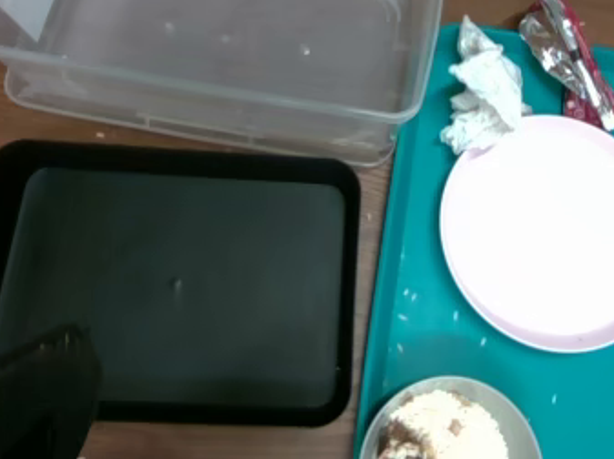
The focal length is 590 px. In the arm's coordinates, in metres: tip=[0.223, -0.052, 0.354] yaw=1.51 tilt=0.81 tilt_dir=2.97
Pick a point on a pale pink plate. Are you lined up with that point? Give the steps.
Pale pink plate: pixel (554, 217)
Where the gripper would land if it went straight down: (322, 360)
Offset right in the picture ≈ 0.183 m
Offset up in the picture ≈ 0.112 m
Picture right, in the arm's axes = (cos(yaw), sin(yaw)) = (cos(1.51), sin(1.51)) = (0.061, 0.998)
Picture up, in the arm's axes = (-sin(yaw), cos(yaw)) = (-0.998, 0.061)
Move = offset right × picture right + offset up × picture up = 0.183 × (0.061, 0.998) + 0.112 × (-0.998, 0.061) = (-0.101, 0.189) m
New position = tip + move = (0.223, -0.052) + (-0.101, 0.189) = (0.122, 0.137) m
Distance to move = √((-0.101)² + 0.189²) = 0.214 m
Lined up (within 0.02 m)? 0.214 ≥ 0.02, so no
